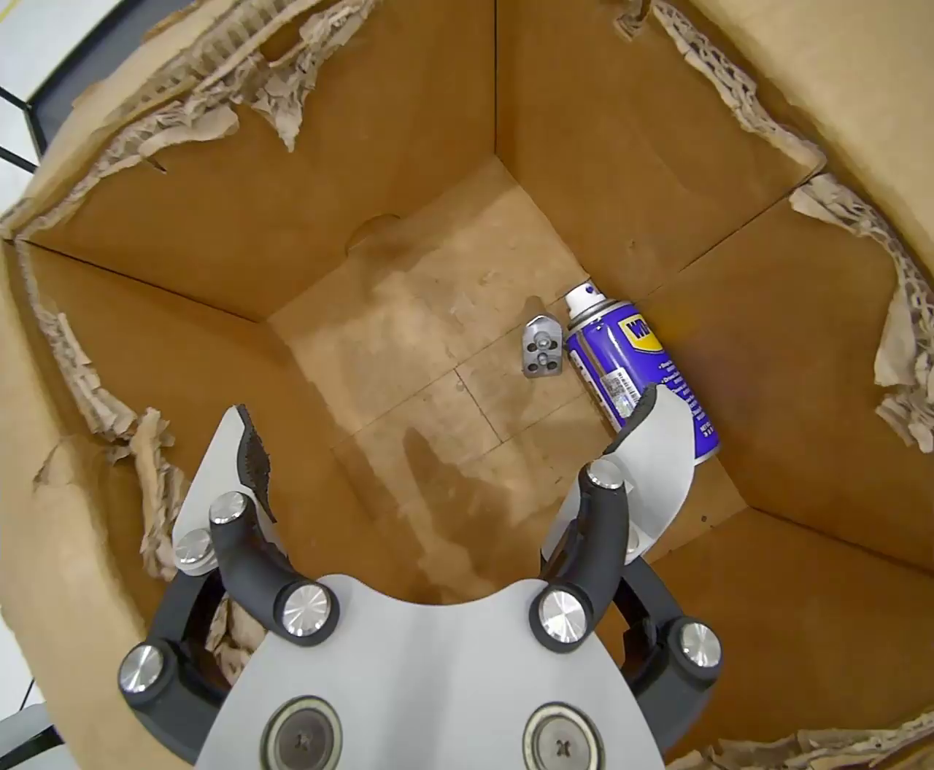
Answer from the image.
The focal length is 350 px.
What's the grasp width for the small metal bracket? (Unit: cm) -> 2.5
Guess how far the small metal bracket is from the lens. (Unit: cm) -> 21.6
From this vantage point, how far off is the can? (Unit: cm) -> 18.3
